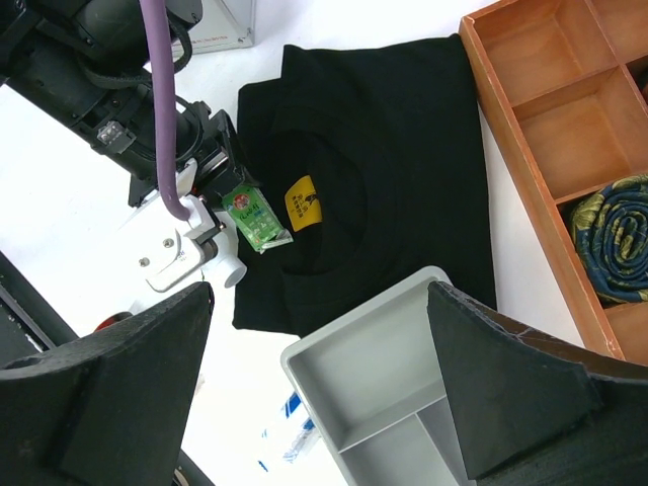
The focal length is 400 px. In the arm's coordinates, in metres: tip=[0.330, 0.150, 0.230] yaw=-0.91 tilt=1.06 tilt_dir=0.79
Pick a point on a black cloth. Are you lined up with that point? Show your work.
Black cloth: pixel (379, 124)
Where the gripper would land if lowered vertically: (367, 297)
Offset right in the image ≈ 0.009 m
Offset up in the image ≈ 0.154 m
Image right, in the arm's axes = (cos(yaw), sin(yaw)) = (cos(-0.91), sin(-0.91)) = (0.614, -0.790)
Image up, in the arm's axes = (-sin(yaw), cos(yaw)) = (0.790, 0.614)
Move = offset right × image right + offset up × image up = 0.009 × (0.614, -0.790) + 0.154 × (0.790, 0.614) = (0.127, 0.087) m
Goal = tip + move = (0.330, 0.150) + (0.127, 0.087) = (0.457, 0.237) m
Length of the move = √(0.127² + 0.087²) = 0.154 m
Lined up (within 0.02 m)? 0.154 ≥ 0.02, so no
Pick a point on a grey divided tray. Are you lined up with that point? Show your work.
Grey divided tray: pixel (366, 374)
Where the gripper would land if lowered vertically: (367, 297)
Offset right in the image ≈ -0.008 m
Offset up in the image ≈ -0.062 m
Image right, in the arm's axes = (cos(yaw), sin(yaw)) = (cos(-0.91), sin(-0.91)) = (0.614, -0.790)
Image up, in the arm's axes = (-sin(yaw), cos(yaw)) = (0.790, 0.614)
Move = offset right × image right + offset up × image up = -0.008 × (0.614, -0.790) + (-0.062) × (0.790, 0.614) = (-0.054, -0.032) m
Goal = tip + move = (0.330, 0.150) + (-0.054, -0.032) = (0.276, 0.118) m
Length of the move = √((-0.054)² + (-0.032)²) = 0.063 m
Lined up (within 0.02 m)? 0.063 ≥ 0.02, so no
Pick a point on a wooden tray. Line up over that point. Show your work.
Wooden tray: pixel (557, 63)
Where the gripper would land if lowered vertically: (367, 297)
Offset right in the image ≈ 0.165 m
Offset up in the image ≈ 0.205 m
Image right, in the arm's axes = (cos(yaw), sin(yaw)) = (cos(-0.91), sin(-0.91)) = (0.614, -0.790)
Image up, in the arm's axes = (-sin(yaw), cos(yaw)) = (0.790, 0.614)
Move = offset right × image right + offset up × image up = 0.165 × (0.614, -0.790) + 0.205 × (0.790, 0.614) = (0.263, -0.004) m
Goal = tip + move = (0.330, 0.150) + (0.263, -0.004) = (0.593, 0.146) m
Length of the move = √(0.263² + (-0.004)²) = 0.263 m
Lined up before the move (within 0.02 m)? 0.263 ≥ 0.02, so no
